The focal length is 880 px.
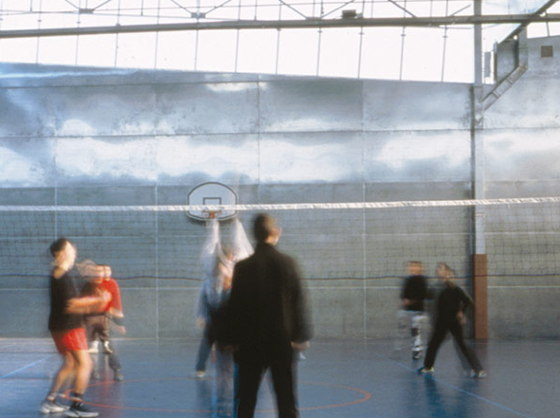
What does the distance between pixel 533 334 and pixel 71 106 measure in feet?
36.0

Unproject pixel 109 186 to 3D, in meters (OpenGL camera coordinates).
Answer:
(-3.73, 0.50, -19.06)

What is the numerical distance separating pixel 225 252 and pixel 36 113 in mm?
10778

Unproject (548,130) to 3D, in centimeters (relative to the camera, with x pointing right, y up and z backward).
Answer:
(564, 167, -1943)

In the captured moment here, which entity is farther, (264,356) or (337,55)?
(337,55)

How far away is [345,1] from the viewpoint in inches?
773

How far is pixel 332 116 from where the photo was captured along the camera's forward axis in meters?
19.3

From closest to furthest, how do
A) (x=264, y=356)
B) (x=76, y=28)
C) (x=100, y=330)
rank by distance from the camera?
(x=264, y=356) < (x=100, y=330) < (x=76, y=28)

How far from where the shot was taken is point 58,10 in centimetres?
1909

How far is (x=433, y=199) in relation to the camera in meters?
19.2

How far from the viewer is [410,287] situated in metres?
13.8

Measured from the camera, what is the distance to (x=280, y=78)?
758 inches

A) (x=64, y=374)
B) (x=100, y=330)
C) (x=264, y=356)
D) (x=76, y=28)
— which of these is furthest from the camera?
(x=76, y=28)

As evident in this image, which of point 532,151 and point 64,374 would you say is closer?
point 64,374

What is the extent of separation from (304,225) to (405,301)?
537cm

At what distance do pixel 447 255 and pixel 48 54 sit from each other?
9.72 metres

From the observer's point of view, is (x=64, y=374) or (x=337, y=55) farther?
(x=337, y=55)

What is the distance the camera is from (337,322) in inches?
741

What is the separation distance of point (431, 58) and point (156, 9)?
239 inches

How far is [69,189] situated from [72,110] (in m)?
1.74

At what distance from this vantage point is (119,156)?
1909 cm

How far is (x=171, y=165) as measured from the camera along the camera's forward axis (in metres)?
19.1

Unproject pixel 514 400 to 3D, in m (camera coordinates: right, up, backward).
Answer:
(2.60, -2.15, -10.25)
